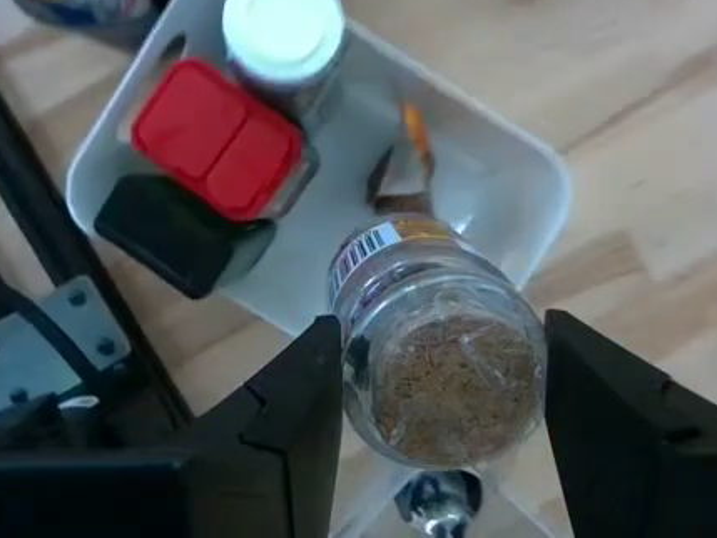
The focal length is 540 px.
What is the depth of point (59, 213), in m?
0.298
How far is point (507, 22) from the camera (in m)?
0.316
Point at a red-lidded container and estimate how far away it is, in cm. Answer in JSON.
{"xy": [218, 137], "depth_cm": 22.7}
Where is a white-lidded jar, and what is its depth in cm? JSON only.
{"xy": [284, 17], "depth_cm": 20.2}
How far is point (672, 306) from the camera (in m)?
0.330
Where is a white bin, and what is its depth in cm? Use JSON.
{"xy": [515, 187], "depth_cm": 30.3}
